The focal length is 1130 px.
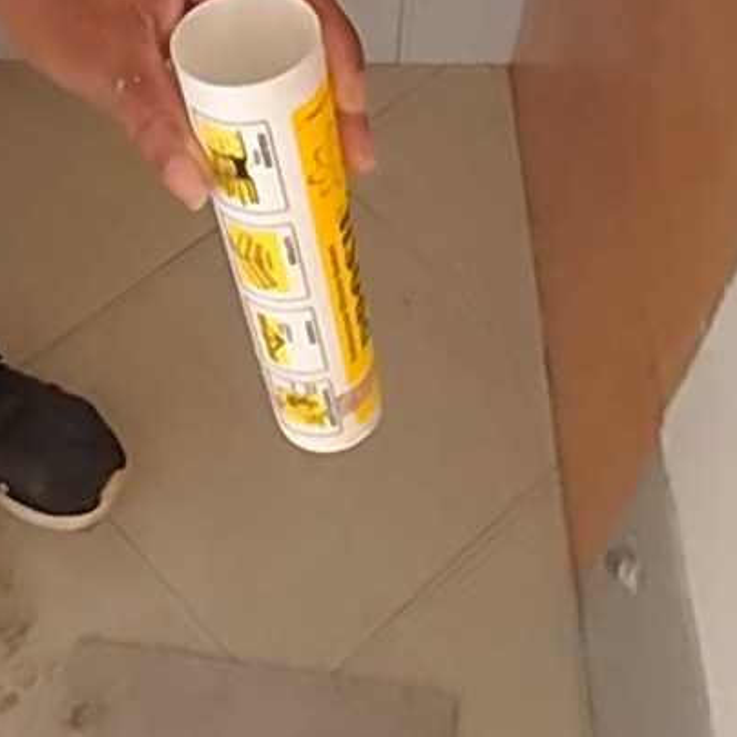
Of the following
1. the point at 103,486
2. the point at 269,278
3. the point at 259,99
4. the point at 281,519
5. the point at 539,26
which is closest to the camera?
the point at 259,99

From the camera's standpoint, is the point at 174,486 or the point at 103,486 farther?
the point at 174,486

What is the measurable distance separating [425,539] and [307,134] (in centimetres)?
72.2

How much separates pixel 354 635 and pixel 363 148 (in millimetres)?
657

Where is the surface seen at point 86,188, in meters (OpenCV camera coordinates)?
(-0.336, -0.215, 1.311)

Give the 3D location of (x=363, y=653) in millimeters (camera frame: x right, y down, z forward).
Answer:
(-7, 239, 984)

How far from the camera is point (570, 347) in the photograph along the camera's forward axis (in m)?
1.12

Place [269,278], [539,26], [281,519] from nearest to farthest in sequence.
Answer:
[269,278] → [281,519] → [539,26]

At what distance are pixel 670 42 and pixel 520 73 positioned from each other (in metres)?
0.58

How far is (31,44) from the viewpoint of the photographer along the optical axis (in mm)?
409

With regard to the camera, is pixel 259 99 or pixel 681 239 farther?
pixel 681 239

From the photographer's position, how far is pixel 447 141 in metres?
1.29

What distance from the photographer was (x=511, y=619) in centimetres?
100.7

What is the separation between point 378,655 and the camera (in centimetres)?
98.4

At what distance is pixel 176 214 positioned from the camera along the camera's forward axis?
4.206ft

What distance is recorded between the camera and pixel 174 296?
1.24 m

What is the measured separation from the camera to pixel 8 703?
938 mm

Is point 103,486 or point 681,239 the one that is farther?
point 103,486

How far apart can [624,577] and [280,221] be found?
1.709ft

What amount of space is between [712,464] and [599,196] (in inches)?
15.18

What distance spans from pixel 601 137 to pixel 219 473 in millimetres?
469

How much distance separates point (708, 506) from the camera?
26.44 inches

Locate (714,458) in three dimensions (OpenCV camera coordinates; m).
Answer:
(0.192, 0.049, 0.665)
